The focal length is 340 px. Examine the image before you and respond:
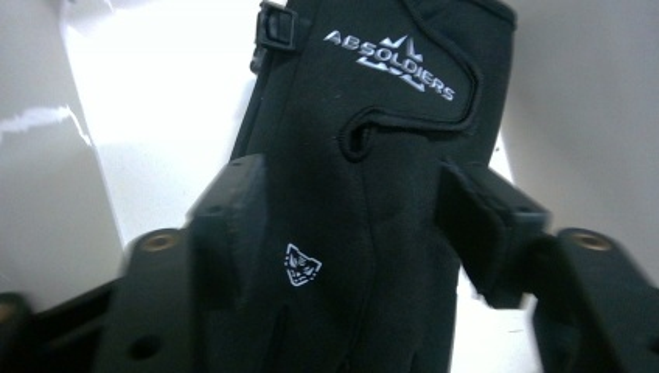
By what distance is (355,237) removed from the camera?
11.1cm

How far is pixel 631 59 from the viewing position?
106mm

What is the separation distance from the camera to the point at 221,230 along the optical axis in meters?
0.07

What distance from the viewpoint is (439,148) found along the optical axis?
11.7 centimetres

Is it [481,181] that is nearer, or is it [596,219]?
[481,181]

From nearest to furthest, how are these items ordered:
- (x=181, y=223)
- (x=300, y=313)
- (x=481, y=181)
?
(x=481, y=181) → (x=300, y=313) → (x=181, y=223)

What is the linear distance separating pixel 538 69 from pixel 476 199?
9.1 cm

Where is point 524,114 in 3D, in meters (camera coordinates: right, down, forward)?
(0.088, -0.032, 0.150)

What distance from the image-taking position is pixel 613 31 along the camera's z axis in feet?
0.36

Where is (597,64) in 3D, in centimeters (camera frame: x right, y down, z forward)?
(9.3, -4.2, 11.6)

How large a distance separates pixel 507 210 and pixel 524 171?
10.1cm

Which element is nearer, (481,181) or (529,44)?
(481,181)

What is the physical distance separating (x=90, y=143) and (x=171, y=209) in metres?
0.04

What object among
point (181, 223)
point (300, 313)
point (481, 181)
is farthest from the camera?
point (181, 223)

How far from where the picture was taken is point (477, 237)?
0.269 feet

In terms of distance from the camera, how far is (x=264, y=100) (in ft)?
0.38

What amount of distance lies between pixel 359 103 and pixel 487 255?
6.1cm

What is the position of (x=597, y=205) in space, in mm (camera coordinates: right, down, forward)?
(106, 8, 130)

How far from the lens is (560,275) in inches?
2.60

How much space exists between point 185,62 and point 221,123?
0.091 ft

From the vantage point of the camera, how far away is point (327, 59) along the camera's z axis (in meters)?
0.11

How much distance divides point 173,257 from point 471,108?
110 millimetres

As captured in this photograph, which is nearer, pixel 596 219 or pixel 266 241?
pixel 266 241
